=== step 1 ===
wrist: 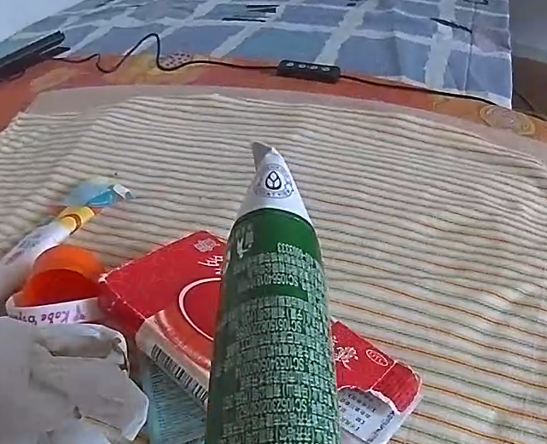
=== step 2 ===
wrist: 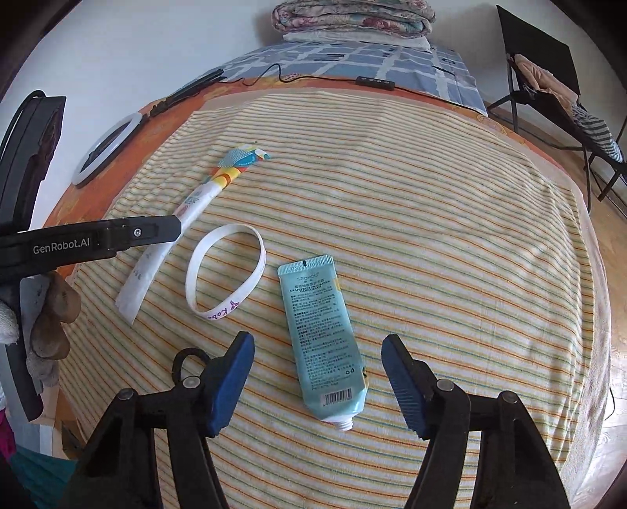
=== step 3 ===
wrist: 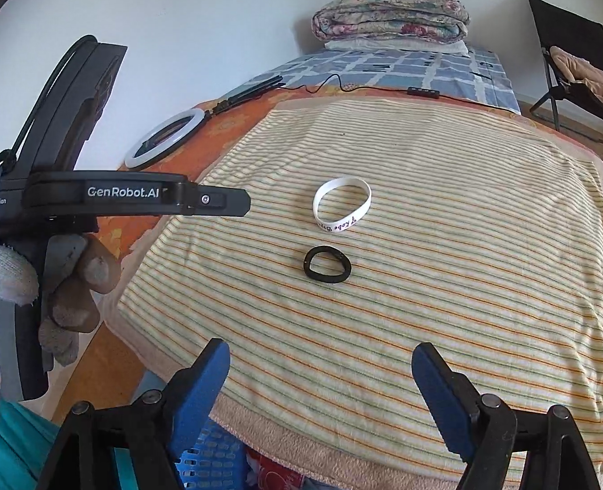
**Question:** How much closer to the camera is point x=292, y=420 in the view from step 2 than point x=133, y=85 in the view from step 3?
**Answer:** 50.4cm

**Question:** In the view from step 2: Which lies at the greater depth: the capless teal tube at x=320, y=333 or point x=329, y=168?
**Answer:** Point x=329, y=168

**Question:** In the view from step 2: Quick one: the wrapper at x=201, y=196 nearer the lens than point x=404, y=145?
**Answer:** Yep

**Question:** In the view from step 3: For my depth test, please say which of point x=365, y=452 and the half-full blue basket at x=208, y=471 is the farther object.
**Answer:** The half-full blue basket at x=208, y=471

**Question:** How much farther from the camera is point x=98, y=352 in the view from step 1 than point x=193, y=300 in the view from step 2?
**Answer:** 6.8cm

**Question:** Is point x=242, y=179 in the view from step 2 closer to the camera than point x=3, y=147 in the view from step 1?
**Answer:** Yep

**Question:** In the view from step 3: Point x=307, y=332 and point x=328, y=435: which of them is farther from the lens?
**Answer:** Point x=307, y=332

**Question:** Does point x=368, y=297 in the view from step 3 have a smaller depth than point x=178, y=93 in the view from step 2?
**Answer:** Yep

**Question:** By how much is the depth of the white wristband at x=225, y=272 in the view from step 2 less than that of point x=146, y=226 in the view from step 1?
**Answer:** 18.3cm

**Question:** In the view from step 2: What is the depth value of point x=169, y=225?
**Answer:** Approx. 14.3cm

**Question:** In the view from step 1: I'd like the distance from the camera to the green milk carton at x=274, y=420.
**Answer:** Approx. 9.4cm

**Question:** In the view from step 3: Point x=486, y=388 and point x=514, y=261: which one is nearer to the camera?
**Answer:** Point x=486, y=388

